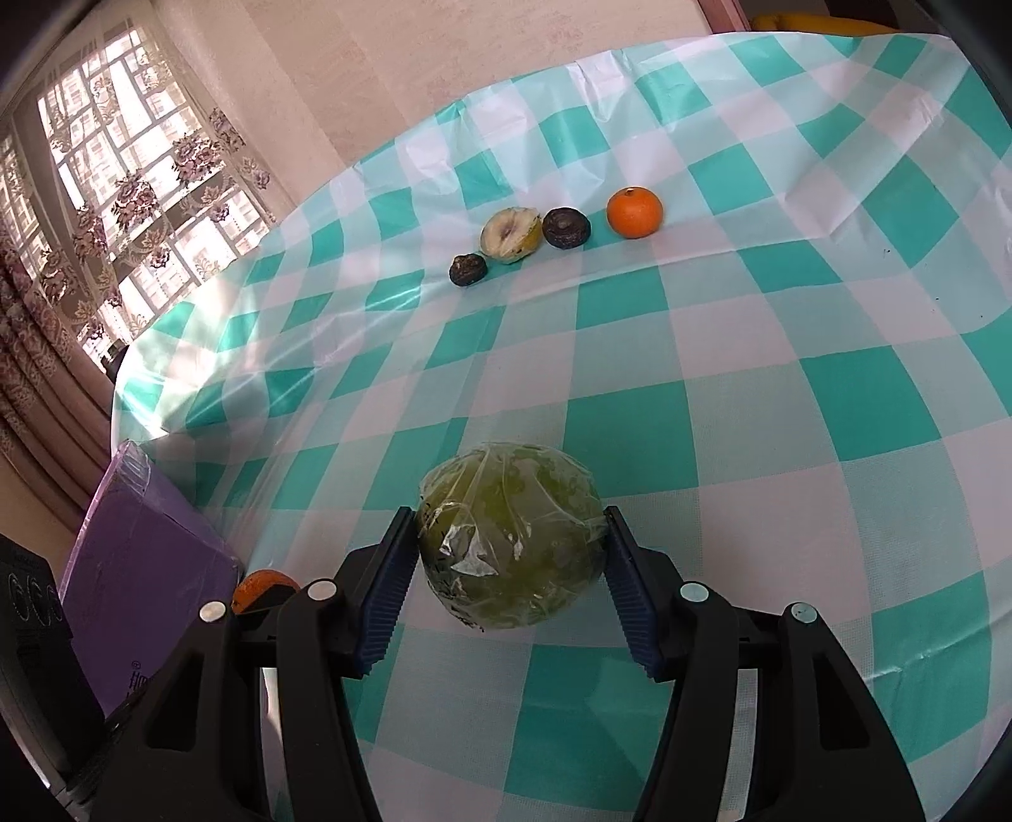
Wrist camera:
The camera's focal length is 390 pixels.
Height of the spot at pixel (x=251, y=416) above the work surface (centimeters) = 1.7
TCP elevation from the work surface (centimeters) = 2.2
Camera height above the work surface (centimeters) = 12.8
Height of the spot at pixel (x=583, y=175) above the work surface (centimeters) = 4.5
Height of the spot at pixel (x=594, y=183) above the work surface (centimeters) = 3.5
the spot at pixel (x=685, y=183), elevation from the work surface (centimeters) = 2.6
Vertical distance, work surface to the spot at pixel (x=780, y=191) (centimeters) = 1.7
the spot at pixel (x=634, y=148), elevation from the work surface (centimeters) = 5.7
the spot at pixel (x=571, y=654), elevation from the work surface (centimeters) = 0.0
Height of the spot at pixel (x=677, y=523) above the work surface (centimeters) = 0.0
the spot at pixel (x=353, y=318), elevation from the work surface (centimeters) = 2.5
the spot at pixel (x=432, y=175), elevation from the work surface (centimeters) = 10.2
